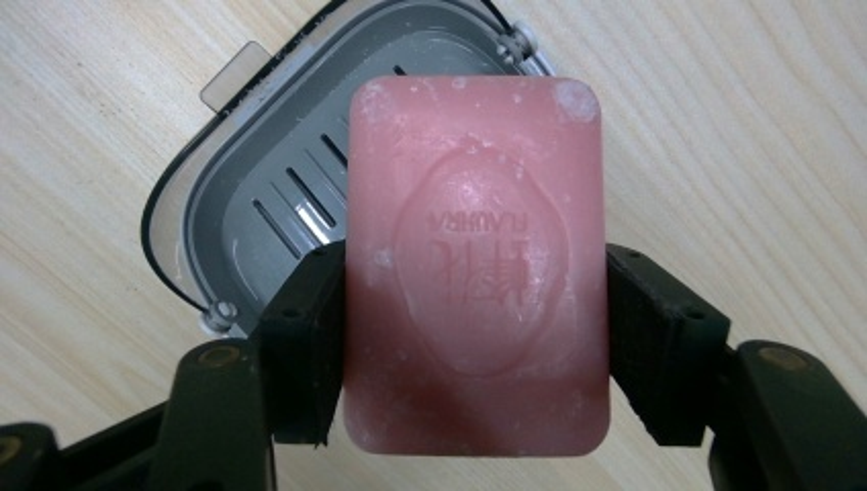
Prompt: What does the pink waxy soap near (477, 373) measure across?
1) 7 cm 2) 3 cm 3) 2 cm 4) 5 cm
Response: 4)

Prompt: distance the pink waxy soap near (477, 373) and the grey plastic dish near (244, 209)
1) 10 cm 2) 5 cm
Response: 1)

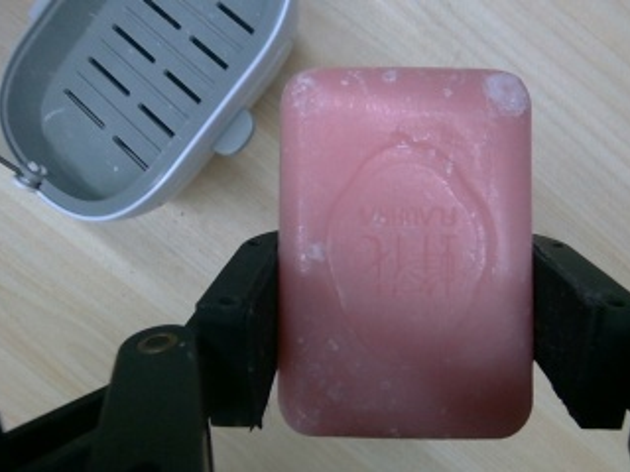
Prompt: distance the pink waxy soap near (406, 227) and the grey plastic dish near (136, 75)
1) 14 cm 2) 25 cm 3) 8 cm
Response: 1)

